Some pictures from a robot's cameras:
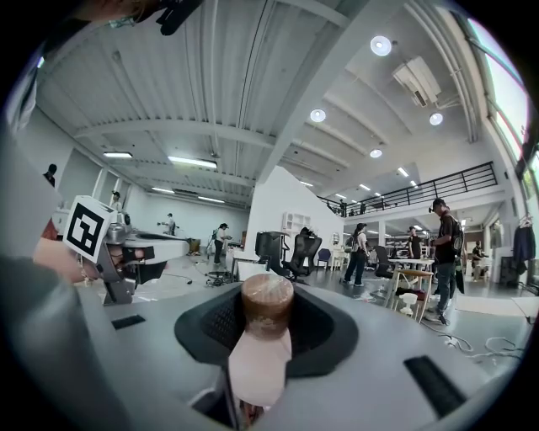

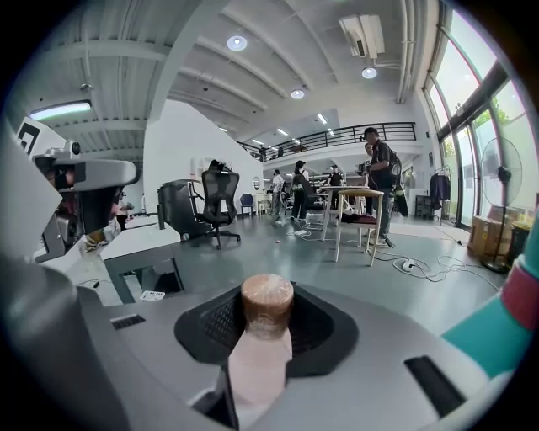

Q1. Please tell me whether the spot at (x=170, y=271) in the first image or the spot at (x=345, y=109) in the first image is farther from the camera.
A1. the spot at (x=345, y=109) in the first image

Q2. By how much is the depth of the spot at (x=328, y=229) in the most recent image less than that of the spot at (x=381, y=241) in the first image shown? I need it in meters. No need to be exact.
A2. 2.5m

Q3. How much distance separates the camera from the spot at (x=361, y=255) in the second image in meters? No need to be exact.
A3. 1.2m

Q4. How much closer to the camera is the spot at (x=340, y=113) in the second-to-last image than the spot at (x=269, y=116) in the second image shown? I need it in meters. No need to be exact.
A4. 2.3m

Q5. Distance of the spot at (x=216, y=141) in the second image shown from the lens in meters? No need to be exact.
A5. 3.4m

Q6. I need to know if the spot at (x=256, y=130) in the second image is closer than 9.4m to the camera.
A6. yes

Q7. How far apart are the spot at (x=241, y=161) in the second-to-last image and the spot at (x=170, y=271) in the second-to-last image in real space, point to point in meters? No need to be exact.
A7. 3.2m

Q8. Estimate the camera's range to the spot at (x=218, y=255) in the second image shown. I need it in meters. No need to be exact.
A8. 1.5m

